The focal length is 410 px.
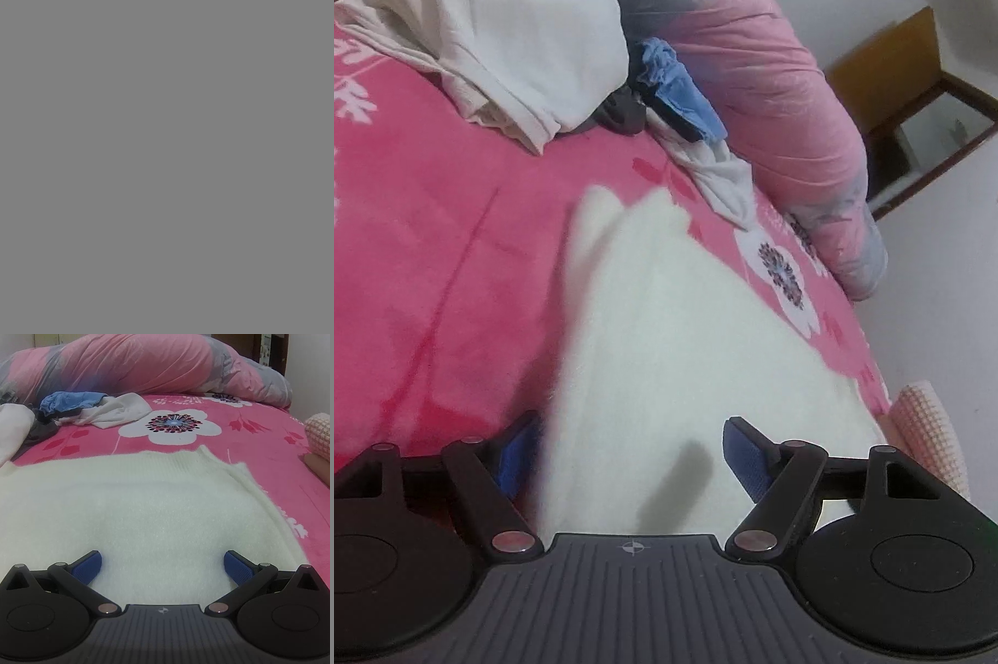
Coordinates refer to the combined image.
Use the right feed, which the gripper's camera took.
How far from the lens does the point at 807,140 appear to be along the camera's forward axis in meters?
0.702

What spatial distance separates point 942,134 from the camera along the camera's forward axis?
7.224 ft

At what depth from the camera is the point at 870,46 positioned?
1.732 m

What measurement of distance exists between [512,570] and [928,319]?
199.5 cm

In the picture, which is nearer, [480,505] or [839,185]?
[480,505]

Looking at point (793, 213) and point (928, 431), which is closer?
point (928, 431)

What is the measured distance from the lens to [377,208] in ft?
0.428

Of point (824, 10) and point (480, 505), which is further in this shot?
point (824, 10)

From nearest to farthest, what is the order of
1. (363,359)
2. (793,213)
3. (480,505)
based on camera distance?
1. (480,505)
2. (363,359)
3. (793,213)

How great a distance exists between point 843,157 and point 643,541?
0.901 meters

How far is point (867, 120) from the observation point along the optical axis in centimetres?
229.8

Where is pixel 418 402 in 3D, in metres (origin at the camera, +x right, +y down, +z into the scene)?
(-0.077, 0.022, 0.110)

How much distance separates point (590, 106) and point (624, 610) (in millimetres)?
371

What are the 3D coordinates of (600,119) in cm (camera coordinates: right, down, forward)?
(-6.5, -21.9, 38.0)

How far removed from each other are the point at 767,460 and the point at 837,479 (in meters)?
0.021

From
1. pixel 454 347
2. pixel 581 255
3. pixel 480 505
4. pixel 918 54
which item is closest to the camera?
pixel 480 505

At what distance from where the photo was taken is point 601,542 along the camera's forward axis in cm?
6.2

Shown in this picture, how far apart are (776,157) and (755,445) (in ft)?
2.474

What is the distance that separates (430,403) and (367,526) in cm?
6.5

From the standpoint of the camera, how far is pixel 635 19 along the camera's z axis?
1.563ft

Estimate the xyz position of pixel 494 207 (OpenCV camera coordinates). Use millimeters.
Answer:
(-87, -64, 191)

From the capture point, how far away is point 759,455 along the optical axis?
11.1 centimetres

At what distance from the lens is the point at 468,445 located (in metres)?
0.091
